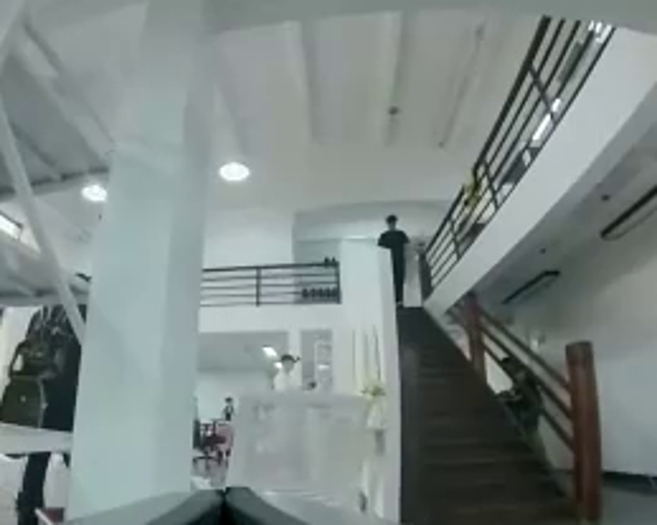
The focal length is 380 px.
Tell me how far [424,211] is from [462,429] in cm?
409.2

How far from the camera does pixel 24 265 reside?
747 mm

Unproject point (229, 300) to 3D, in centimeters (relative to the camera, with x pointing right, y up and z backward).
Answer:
(-169.3, -65.2, -646.2)

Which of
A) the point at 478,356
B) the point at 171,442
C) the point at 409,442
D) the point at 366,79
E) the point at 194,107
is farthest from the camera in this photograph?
the point at 366,79

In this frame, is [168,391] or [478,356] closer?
[168,391]

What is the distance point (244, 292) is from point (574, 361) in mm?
5021

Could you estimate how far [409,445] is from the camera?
2.551 meters

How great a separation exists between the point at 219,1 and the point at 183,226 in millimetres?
1058

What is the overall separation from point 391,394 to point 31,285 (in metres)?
2.295

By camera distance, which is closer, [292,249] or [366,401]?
[366,401]

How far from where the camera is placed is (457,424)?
3464 mm

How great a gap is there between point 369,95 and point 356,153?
122.7 centimetres

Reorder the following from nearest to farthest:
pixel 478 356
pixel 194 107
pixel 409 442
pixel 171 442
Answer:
pixel 171 442, pixel 194 107, pixel 409 442, pixel 478 356

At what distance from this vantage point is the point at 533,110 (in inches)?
135.81

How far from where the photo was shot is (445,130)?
20.463 ft

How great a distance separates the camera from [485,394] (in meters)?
3.981

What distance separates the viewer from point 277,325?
6.297 meters

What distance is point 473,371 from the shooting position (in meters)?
4.403

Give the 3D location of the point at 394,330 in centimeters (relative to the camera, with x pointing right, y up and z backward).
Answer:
(47.1, -47.4, -273.8)

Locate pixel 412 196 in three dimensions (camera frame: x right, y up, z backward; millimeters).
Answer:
(1356, 1059, -6360)

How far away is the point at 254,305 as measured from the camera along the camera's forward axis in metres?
6.396

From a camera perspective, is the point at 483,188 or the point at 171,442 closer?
the point at 171,442

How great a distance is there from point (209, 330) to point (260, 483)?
550.2cm
